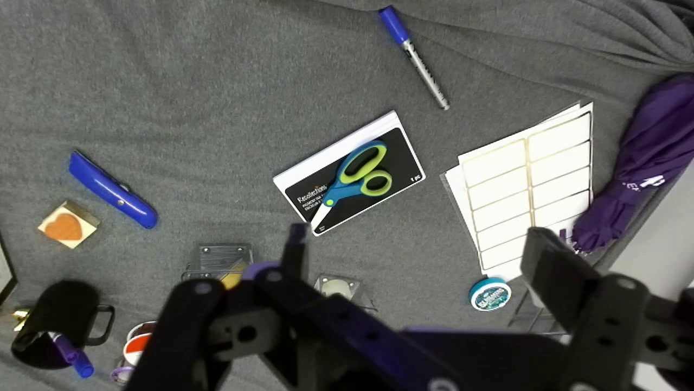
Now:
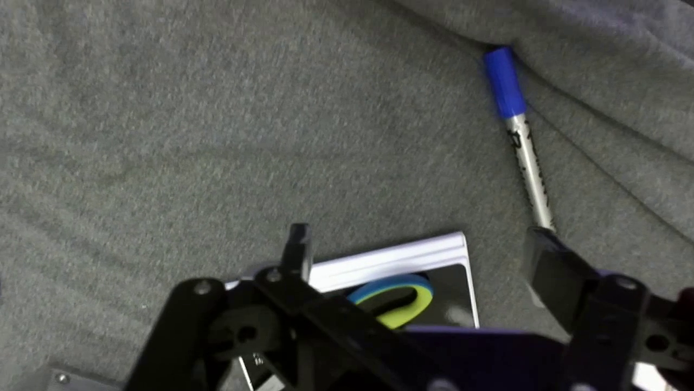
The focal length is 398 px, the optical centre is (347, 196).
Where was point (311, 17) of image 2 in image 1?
[278, 19]
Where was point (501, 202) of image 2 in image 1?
[411, 87]
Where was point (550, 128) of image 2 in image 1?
[426, 39]
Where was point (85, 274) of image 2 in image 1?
[201, 193]
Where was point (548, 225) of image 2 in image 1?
[437, 92]
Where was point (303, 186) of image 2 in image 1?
[302, 111]
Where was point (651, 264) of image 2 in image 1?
[501, 95]
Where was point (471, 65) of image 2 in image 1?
[374, 18]
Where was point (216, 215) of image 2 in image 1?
[260, 141]
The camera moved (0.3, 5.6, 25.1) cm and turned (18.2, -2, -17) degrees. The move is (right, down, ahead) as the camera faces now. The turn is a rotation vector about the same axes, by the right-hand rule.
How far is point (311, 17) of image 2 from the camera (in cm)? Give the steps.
Match in image 1: (278, 19)
Lens distortion: small
Corrected for the turn = (278, 19) rotated by (-18.2, 2, 17) degrees = (330, 145)
Parallax in y = 145 - 17 = 128 px
Pixels from centre = 145 - 196 = -51 px
Depth = (focal length × move down - pixels from centre × move ahead) / parallax = (398 × 5.6 - (-51) × 25.1) / 128 = (2228.8 - (-1280.1)) / 128 = 3508.9 / 128 = 27.4 cm
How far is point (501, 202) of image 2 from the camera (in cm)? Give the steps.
Match in image 1: (411, 87)
Lens distortion: small
Corrected for the turn = (411, 87) rotated by (-18.2, 2, 17) degrees = (433, 239)
Parallax in x = 433 - 501 = -68 px
Pixels from centre = 433 - 347 = 86 px
Depth = (focal length × move right - pixels from centre × move ahead) / parallax = (398 × 0.3 - 86 × 25.1) / (-68) = (119.4 - 2158.6) / (-68) = -2039.2 / (-68) = 30.0 cm
